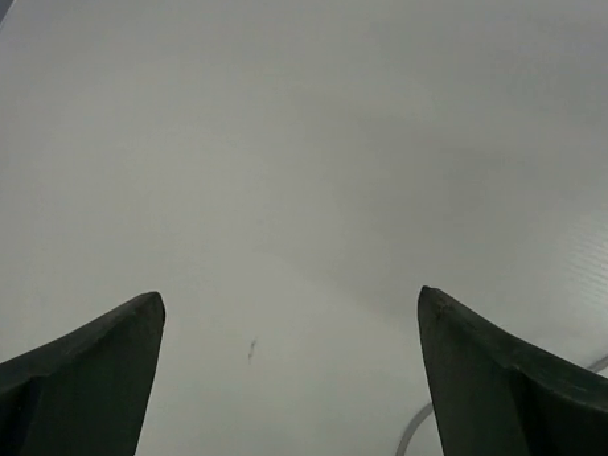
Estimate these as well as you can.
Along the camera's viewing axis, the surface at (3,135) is 19.1 inches out.
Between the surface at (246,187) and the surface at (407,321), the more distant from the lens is the surface at (246,187).
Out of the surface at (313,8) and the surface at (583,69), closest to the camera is the surface at (583,69).
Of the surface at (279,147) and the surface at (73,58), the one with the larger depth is the surface at (73,58).
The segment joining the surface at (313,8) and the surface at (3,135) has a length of 12.5 inches.
